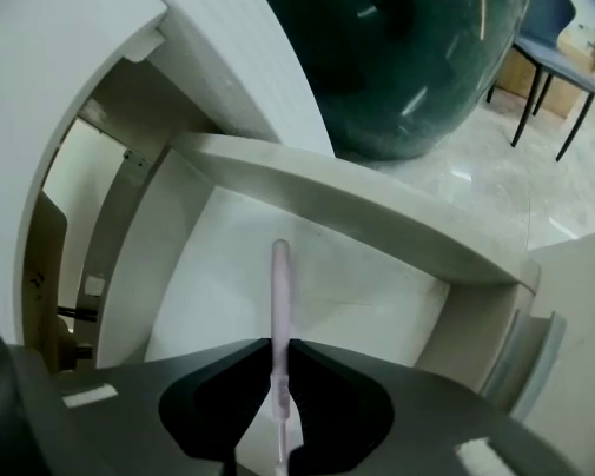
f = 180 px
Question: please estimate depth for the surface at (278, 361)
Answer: 3.7 inches

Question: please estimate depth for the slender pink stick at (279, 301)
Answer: 3.8 inches

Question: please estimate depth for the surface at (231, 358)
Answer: 2.9 inches

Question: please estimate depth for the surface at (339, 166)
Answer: 3.1 inches

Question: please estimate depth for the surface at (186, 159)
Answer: 4.6 inches

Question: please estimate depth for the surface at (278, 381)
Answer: 3.4 inches

